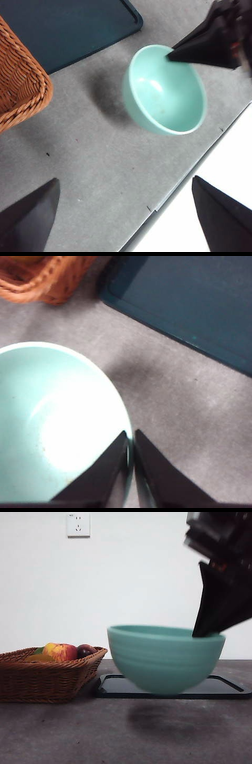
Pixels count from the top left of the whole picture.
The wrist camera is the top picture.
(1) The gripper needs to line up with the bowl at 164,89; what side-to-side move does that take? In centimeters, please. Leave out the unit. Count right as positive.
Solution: +5.8
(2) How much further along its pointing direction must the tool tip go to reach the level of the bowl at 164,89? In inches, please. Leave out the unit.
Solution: 10.5
